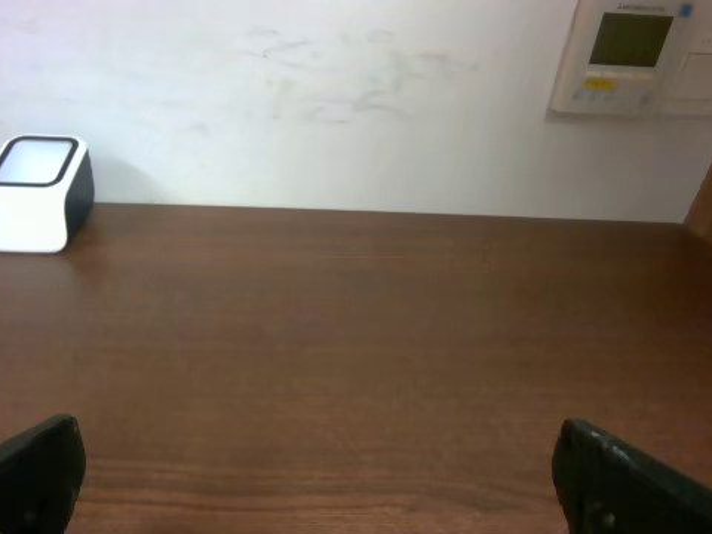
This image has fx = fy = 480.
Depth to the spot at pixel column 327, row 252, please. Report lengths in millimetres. 532 mm
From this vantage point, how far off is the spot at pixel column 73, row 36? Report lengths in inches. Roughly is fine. 19 in
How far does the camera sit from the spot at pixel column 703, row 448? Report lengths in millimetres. 342 mm
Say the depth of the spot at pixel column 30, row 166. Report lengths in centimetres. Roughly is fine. 47 cm
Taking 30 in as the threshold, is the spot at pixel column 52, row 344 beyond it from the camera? no
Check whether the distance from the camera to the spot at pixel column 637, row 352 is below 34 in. yes
